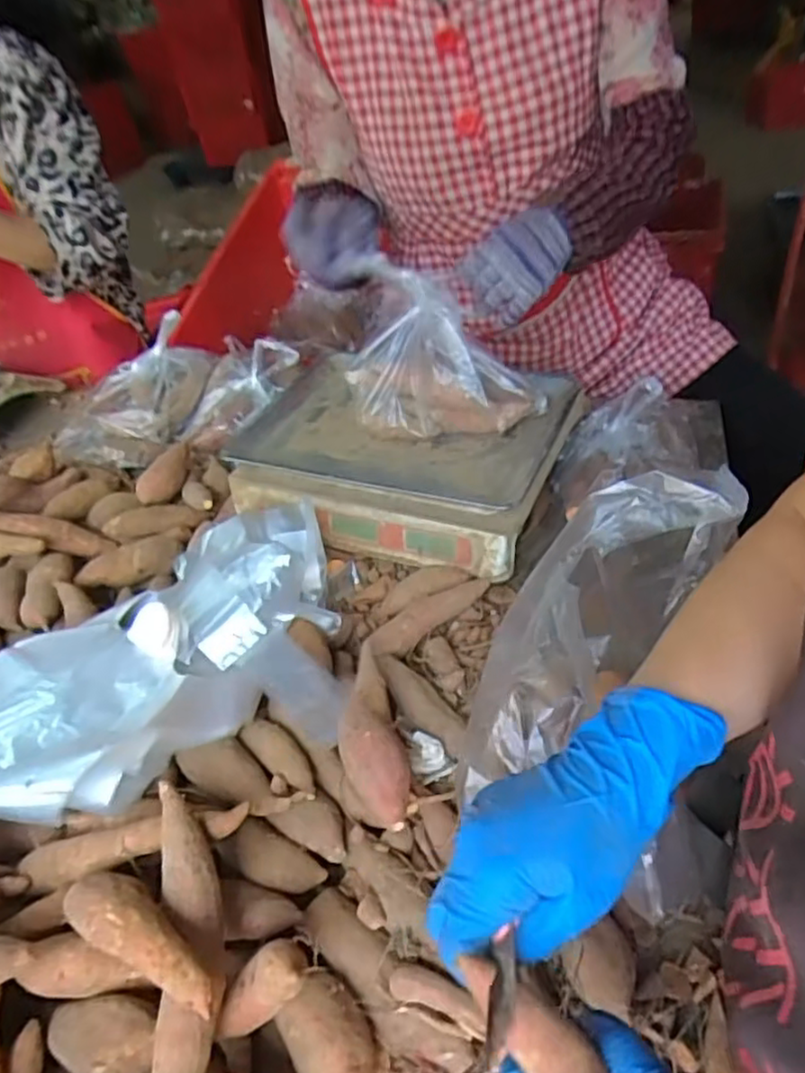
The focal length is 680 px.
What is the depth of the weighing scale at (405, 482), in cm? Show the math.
Endpoints: (238, 432), (542, 491)
True size ≈ 34.6 cm
Size in the image = √((542 − 238)² + (491 − 432)²) = 310 px
Depth = focal length × true size ÷ size in the image = 680 × 34.6 ÷ 310 = 75.9 cm
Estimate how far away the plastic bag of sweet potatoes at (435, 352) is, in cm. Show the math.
Endpoints: (352, 265), (505, 432)
True size ≈ 23.9 cm
Size in the image = √((505 − 352)² + (432 − 265)²) = 226 px
Depth = focal length × true size ÷ size in the image = 680 × 23.9 ÷ 226 = 71.9 cm
